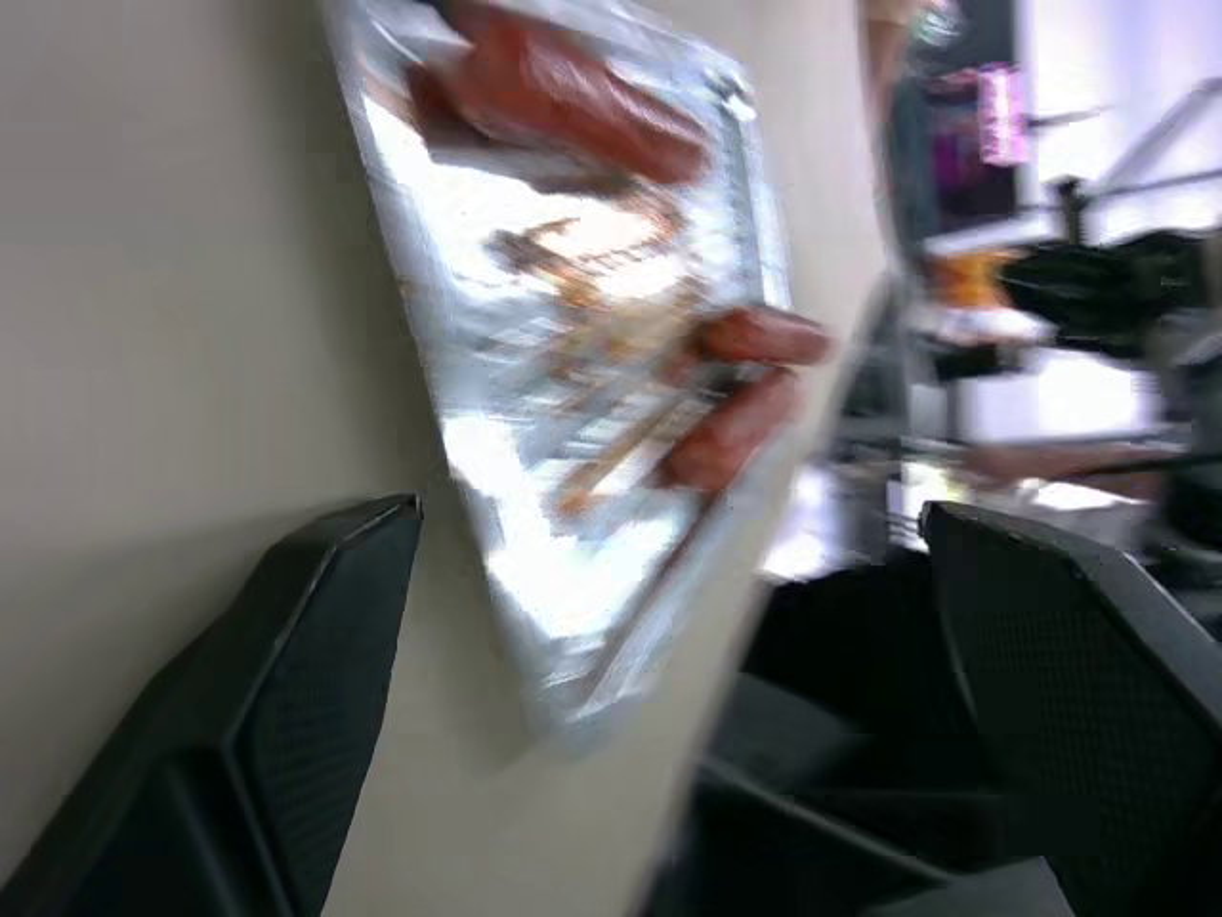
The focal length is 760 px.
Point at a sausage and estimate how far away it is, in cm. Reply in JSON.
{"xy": [707, 459], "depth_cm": 18.0}
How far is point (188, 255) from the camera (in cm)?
8.1
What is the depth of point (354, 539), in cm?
7.7
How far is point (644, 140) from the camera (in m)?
0.152
